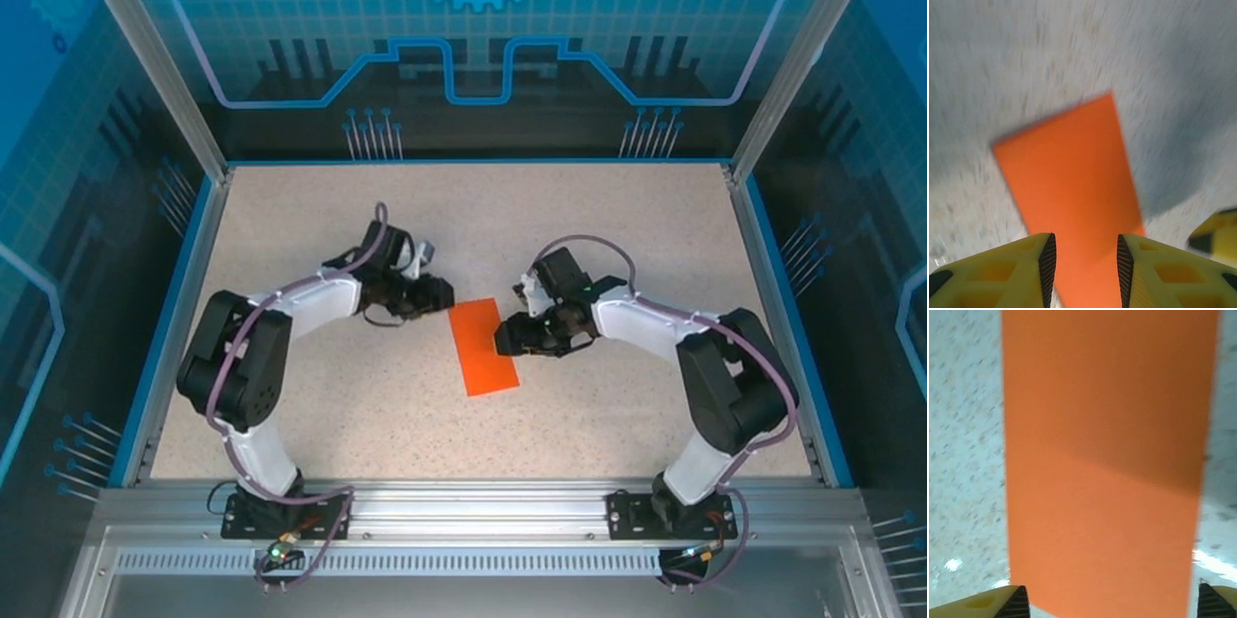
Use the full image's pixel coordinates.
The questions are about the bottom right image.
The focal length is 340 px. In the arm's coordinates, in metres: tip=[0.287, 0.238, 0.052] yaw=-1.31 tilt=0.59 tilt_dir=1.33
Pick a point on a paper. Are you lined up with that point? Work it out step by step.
Paper: pixel (1108, 436)
Where the gripper would land: (1172, 546)
Gap right in the image: about -0.027 m
Gap up in the image: about 0.040 m
Image right, in the arm's axes = (cos(yaw), sin(yaw)) = (cos(-1.31), sin(-1.31)) = (0.258, -0.966)
Image up, in the arm's axes = (-sin(yaw), cos(yaw)) = (0.966, 0.258)
Move = gap right * image right + gap up * image up = -0.027 * (0.258, -0.966) + 0.040 * (0.966, 0.258) = (0.032, 0.036) m
Target = tip + move = (0.287, 0.238) + (0.032, 0.036) = (0.319, 0.274) m
Length of the move = sqrt(0.032^2 + 0.036^2) = 0.048 m
Lined up (within 0.02 m)? 0.048 >= 0.02, so no
